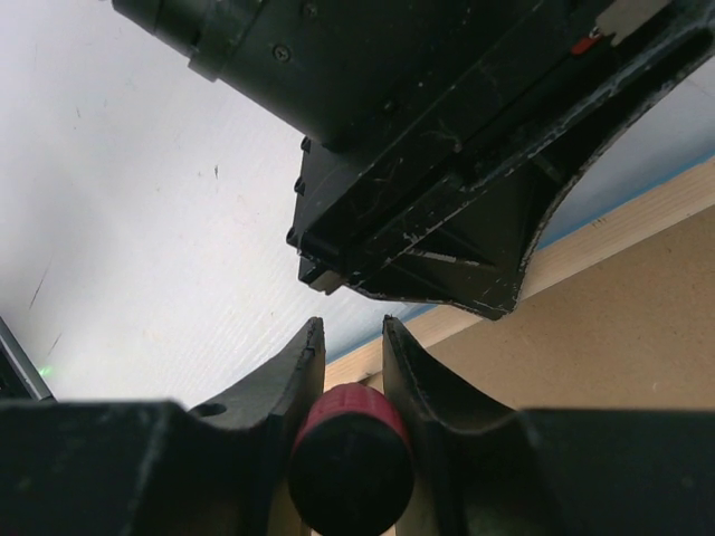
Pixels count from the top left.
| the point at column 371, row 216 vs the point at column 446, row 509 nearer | point at column 446, row 509 |
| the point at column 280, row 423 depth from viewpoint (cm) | 6.4 |
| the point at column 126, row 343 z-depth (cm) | 31.8 |
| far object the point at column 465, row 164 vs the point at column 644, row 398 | point at column 644, row 398 |
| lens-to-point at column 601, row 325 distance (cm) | 17.3 |
